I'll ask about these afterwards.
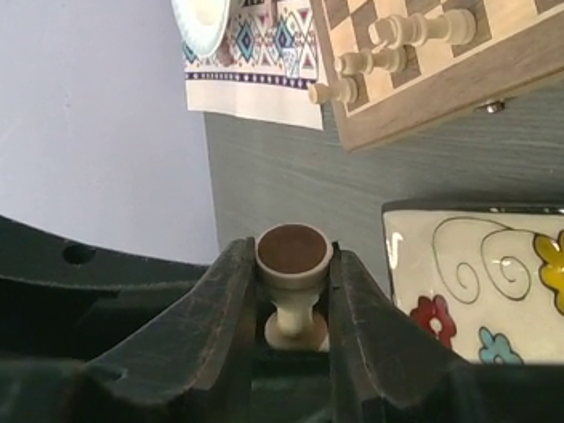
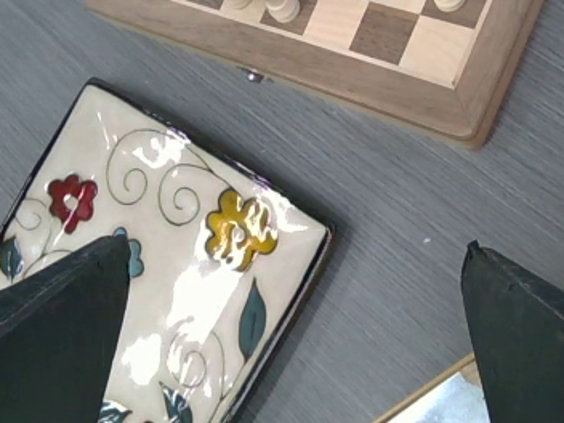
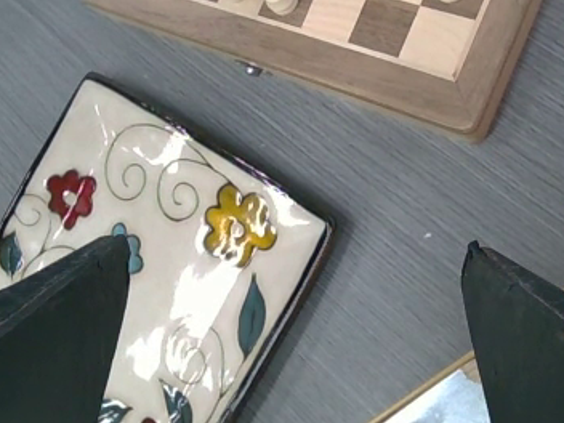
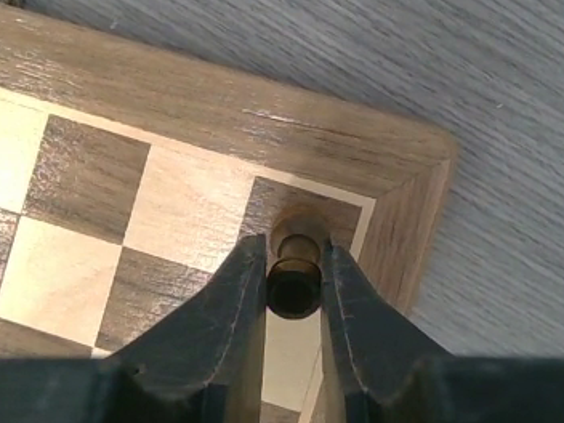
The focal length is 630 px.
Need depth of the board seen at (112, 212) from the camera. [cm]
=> 17.8
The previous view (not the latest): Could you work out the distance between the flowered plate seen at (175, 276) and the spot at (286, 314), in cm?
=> 8.2
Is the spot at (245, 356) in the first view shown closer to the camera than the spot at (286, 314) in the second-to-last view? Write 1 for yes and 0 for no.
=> 1
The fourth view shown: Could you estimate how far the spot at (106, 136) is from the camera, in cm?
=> 17.7
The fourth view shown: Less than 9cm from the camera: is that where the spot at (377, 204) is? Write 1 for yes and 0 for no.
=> 0
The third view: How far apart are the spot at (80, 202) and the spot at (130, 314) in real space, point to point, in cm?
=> 8.4
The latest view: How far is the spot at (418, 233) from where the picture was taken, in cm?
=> 17.2
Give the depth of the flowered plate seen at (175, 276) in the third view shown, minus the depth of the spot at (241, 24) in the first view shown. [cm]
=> -28.1
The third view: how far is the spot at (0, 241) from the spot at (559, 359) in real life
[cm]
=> 40.8
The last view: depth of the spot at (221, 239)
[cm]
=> 17.6
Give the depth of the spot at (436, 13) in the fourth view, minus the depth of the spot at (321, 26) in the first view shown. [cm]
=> -25.7
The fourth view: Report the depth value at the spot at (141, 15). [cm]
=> 19.8
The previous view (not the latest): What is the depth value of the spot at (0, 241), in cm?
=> 43.0
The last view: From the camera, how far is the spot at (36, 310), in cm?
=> 18.2
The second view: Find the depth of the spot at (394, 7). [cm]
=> 33.1
